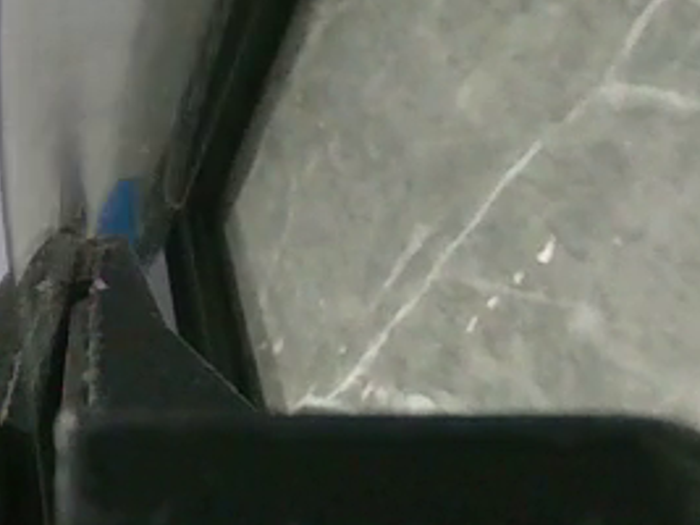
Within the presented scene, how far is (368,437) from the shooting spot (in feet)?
0.12

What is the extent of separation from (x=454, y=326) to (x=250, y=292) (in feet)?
0.47

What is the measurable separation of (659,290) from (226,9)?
0.25 meters

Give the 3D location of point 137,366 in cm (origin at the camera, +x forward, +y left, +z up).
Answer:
(9.6, 1.8, -0.9)

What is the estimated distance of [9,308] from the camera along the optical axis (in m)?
0.11

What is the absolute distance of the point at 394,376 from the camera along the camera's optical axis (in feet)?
0.98

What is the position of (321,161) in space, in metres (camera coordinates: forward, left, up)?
(0.362, 0.010, 0.032)

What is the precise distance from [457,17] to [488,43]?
0.02 meters

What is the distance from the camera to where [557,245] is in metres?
0.24

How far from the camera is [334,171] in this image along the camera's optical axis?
352mm

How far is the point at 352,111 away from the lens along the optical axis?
34.7cm

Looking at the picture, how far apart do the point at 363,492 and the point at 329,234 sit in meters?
0.31

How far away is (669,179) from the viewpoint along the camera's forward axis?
0.704 ft

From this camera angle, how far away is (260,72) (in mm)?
421

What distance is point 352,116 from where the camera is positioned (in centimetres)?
34.7

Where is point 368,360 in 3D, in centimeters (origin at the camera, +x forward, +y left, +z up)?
(31.4, -0.3, -2.5)
